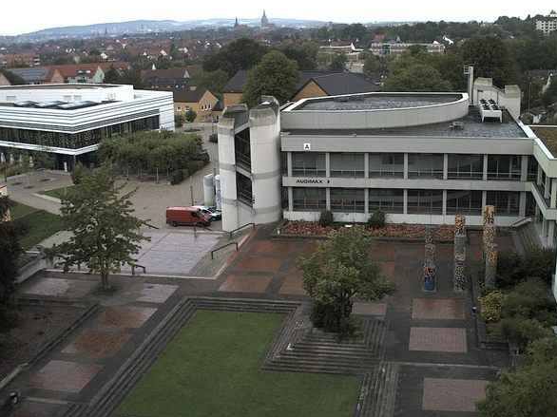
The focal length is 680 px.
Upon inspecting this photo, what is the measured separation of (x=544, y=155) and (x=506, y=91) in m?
17.9

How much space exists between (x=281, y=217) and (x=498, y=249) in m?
13.4

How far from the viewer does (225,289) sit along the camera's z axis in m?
31.9

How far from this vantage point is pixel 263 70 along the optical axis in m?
77.7

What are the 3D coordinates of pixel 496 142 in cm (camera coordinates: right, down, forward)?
(1214, -370, 3793)

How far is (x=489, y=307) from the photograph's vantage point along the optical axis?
27.1 m

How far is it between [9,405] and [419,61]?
66975 millimetres

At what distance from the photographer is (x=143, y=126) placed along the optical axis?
75.9m

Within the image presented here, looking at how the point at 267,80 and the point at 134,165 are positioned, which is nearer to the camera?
the point at 134,165

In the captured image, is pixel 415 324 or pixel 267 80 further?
pixel 267 80

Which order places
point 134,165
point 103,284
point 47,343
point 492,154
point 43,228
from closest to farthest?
1. point 47,343
2. point 103,284
3. point 492,154
4. point 43,228
5. point 134,165

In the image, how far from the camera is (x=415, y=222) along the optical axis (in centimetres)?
4035

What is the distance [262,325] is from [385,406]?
7620 millimetres

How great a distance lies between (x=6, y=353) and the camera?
2631cm

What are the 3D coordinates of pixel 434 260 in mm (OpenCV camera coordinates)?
(7972, 2665, 34734)

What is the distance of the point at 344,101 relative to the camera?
52.7 metres

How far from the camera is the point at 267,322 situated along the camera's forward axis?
28.5m

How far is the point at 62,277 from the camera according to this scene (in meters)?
34.5

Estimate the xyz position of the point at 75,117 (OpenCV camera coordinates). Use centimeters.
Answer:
(-1941, -873, 6481)

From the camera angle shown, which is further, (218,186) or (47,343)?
(218,186)

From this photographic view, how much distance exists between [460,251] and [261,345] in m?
10.1

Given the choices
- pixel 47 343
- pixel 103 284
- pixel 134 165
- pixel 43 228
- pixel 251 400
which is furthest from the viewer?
pixel 134 165

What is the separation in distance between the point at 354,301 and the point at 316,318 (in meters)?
3.36
